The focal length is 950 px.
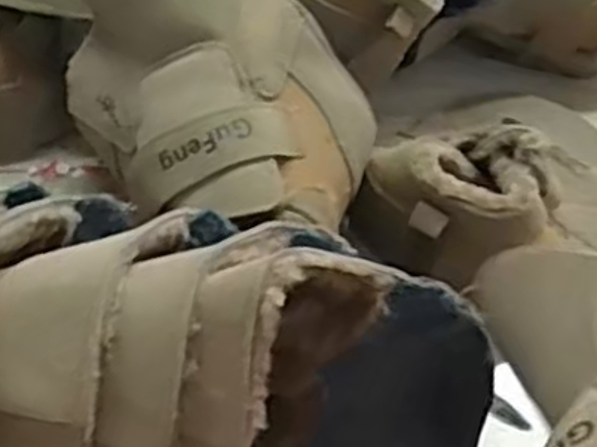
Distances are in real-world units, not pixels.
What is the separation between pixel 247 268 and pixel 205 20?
9.04 inches

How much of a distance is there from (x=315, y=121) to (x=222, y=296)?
208 millimetres

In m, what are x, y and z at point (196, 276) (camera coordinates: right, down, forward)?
(-0.045, 0.023, 0.416)

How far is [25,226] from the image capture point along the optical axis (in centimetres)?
44.8

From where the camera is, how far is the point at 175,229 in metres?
0.486

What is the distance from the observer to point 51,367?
0.402 meters

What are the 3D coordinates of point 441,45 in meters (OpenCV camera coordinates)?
(0.122, -0.153, 0.821)

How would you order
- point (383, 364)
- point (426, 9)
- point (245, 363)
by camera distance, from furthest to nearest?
point (426, 9) > point (383, 364) > point (245, 363)

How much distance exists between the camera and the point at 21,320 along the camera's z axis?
40.9 cm

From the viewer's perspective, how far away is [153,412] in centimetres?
39.9

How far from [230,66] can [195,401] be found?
9.58 inches

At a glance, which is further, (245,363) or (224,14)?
(224,14)

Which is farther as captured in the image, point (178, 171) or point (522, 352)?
point (178, 171)

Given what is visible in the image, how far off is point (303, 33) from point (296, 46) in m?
0.014

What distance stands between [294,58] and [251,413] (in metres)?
0.265

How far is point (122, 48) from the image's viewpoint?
60.8 cm

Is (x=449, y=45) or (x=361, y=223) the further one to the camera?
(x=449, y=45)

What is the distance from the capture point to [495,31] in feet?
2.581

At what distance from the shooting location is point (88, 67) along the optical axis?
0.623 metres

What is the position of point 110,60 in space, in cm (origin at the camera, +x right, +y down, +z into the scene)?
(-12.4, -10.8, 61.7)

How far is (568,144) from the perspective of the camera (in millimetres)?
762

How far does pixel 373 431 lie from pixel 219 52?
0.241 m

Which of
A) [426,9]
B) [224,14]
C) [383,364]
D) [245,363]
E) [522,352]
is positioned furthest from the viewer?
[426,9]
